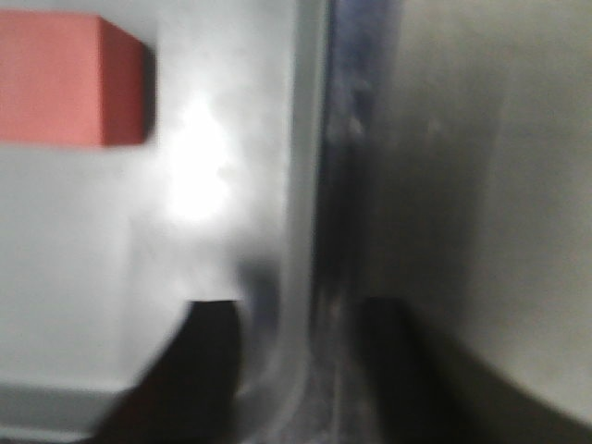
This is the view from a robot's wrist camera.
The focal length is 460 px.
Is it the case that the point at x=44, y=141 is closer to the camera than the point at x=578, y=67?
yep
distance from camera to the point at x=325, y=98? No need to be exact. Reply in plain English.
Around 15 cm.
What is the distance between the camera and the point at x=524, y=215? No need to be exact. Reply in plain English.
Looks like 16 cm.
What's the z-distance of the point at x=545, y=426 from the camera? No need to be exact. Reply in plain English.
The point at x=545, y=426 sits about 6 cm away.
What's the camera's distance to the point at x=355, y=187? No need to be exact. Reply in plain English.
Depth: 16 cm.
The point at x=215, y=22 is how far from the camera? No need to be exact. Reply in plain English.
Looks like 15 cm.
